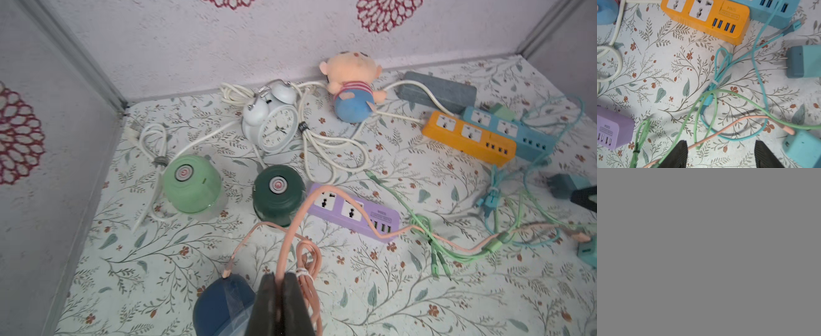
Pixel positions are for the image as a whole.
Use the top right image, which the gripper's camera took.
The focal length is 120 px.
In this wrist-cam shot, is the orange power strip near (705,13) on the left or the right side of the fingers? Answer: left
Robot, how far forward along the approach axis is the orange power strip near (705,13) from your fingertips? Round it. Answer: about 15 centimetres
